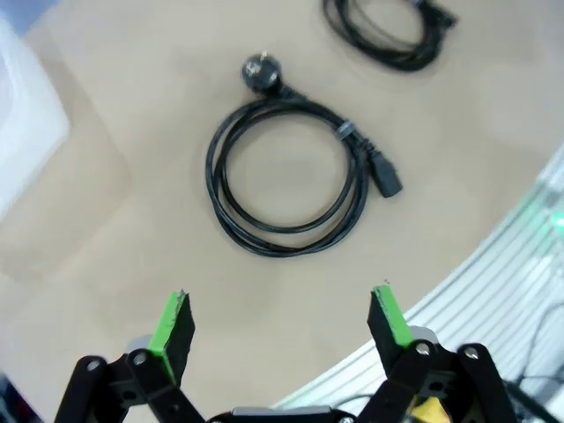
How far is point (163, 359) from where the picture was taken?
9.5 cm
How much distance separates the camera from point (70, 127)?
29.9 cm
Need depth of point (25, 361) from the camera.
31.0 cm
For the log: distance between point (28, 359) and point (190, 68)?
43.7 cm
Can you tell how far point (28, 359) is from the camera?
31.0 cm
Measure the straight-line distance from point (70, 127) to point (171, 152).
13.4 cm
